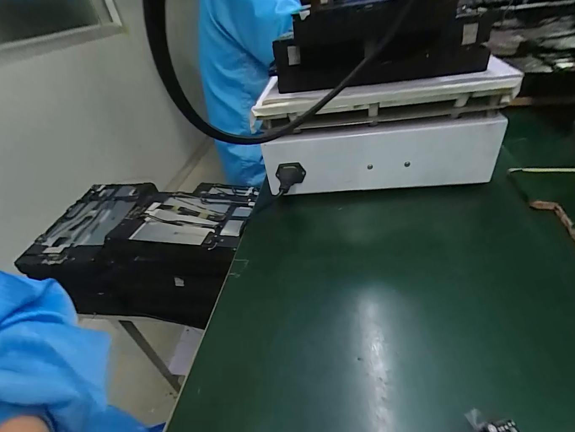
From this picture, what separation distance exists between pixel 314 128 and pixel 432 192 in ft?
0.608

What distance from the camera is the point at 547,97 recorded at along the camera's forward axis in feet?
1.880

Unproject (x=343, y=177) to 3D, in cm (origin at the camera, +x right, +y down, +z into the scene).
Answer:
(7.9, -5.4, 41.6)

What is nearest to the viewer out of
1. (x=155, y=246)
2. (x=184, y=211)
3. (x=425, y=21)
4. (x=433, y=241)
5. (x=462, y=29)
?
(x=425, y=21)

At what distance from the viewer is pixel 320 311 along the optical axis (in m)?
0.470

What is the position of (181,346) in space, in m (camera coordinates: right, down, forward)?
(-0.354, 0.434, 0.981)

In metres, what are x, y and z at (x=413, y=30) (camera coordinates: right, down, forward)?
(0.123, -0.180, 0.286)

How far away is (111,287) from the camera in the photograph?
1.766ft

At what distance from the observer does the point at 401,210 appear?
0.427 meters

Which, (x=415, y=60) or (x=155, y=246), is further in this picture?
(x=155, y=246)

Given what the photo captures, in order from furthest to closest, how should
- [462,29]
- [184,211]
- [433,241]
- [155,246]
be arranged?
1. [184,211]
2. [155,246]
3. [433,241]
4. [462,29]

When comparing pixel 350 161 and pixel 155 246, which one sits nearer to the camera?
pixel 350 161

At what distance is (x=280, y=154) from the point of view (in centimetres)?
40.5

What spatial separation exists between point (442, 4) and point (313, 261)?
0.354m

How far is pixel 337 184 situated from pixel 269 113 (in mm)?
137

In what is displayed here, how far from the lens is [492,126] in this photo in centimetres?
34.9

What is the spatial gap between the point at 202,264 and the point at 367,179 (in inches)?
11.16

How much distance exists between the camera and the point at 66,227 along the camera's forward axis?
58.9 cm

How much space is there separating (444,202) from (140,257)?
47.4cm

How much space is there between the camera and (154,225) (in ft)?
1.717

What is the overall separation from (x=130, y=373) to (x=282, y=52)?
1009 mm

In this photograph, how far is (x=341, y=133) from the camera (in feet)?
1.256
